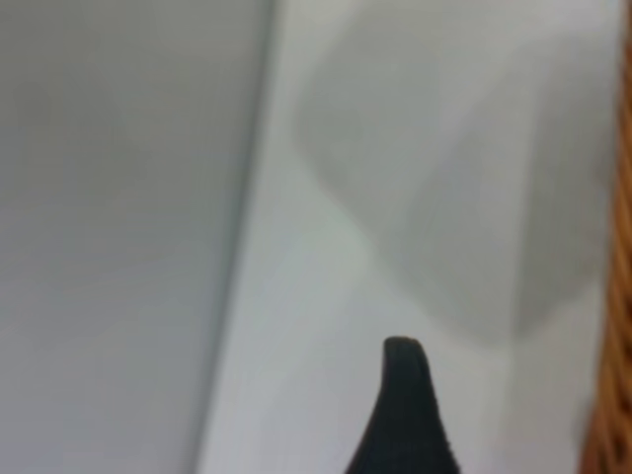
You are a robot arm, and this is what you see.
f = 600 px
**Using depth, how far is the spot at (116, 406) from the spot at (603, 435)?**
0.308 m

**From this vantage point, how far off is the spot at (174, 101)?**
0.426 m

**ok so the spot at (116, 406) and the spot at (0, 332), which one is further away from the camera in this shot**
the spot at (116, 406)

**Not the pixel distance, the real one: how far is the spot at (553, 193) from the spot at (0, 332)?**
0.320 m

**How far are the spot at (210, 355) and the spot at (76, 357) from each other?**
0.093 m

